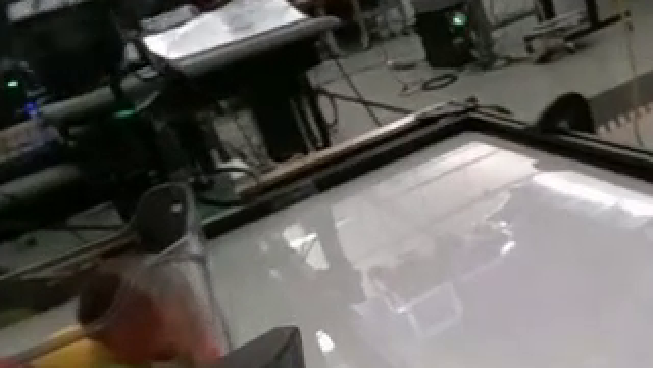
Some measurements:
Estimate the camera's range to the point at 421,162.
76.6 cm
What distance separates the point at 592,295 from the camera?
39.2 cm
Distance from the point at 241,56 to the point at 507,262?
87.0 cm
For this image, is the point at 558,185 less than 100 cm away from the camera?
yes
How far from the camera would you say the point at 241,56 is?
124.7 cm
